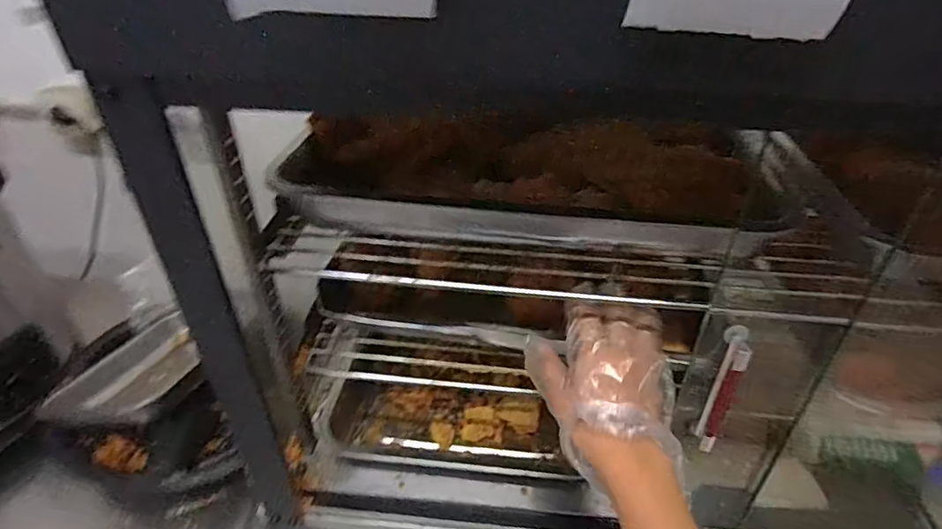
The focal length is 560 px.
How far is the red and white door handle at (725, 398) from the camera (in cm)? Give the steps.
Opposite edges: (747, 344), (702, 451)
Real span ≈ 8.1 cm
Span in the image = √((747 − 702)² + (451 − 344)²) = 116 px
Depth = focal length × real span / span in the image = 560 × 8.1 / 116 = 39.1 cm
